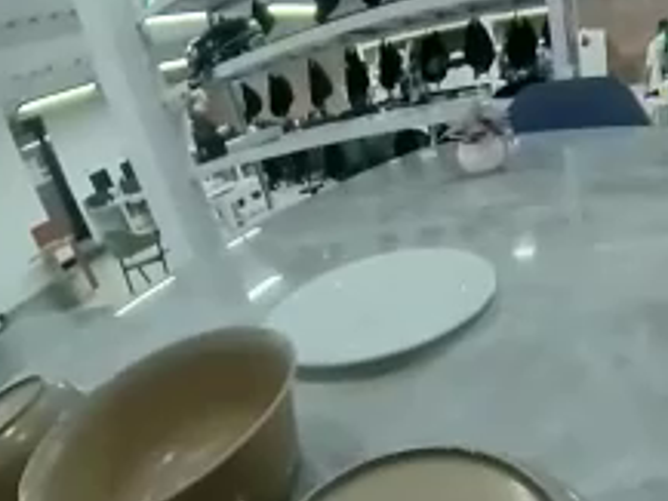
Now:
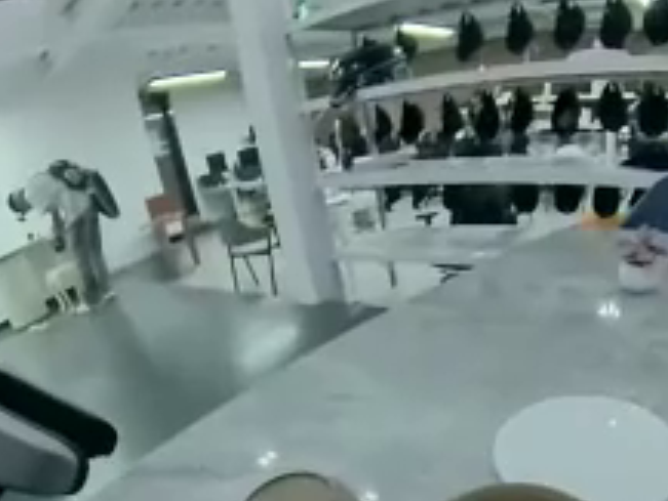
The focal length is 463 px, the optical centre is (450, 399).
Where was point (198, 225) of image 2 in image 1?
[92, 249]
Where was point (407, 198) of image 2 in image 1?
[290, 174]
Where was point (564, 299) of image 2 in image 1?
[398, 193]
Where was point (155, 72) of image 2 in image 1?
[22, 97]
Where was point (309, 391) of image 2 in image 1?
[109, 330]
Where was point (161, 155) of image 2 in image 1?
[42, 183]
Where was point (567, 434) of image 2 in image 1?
[358, 291]
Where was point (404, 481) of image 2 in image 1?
hidden
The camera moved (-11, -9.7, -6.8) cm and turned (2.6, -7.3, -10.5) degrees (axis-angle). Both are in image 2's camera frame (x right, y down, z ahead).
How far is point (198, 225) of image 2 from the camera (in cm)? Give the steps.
In image 1: (92, 249)
Lens distortion: too large to triangulate
Estimated depth ≈ 441.1 cm
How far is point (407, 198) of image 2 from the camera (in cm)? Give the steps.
In image 1: (290, 174)
Lens distortion: too large to triangulate
Estimated depth ≈ 297.6 cm
